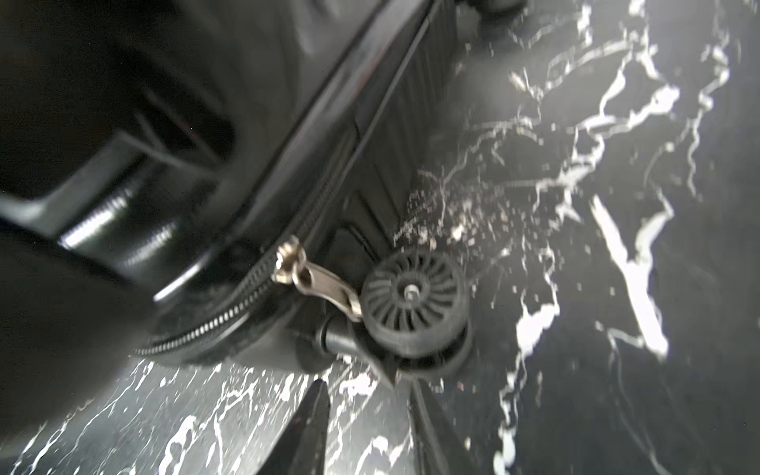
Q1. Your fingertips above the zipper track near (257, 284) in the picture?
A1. No.

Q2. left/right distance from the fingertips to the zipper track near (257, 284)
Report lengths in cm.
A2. Left by 3.9 centimeters.

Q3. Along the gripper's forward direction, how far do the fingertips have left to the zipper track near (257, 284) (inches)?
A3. Around 0.5 inches.

